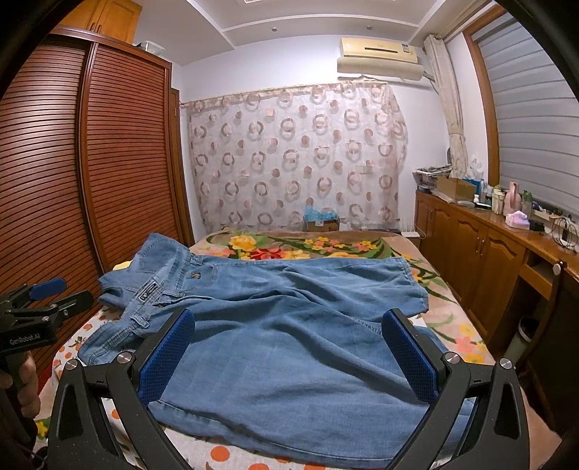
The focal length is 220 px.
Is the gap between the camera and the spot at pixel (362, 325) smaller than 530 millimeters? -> yes
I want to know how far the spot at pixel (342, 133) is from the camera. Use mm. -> 1908 millimeters
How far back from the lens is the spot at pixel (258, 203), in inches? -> 89.1 inches
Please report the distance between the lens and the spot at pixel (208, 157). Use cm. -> 219.1 centimeters
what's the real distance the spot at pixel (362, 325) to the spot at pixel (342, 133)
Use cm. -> 204.8 centimeters
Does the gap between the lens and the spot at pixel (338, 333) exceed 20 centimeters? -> yes
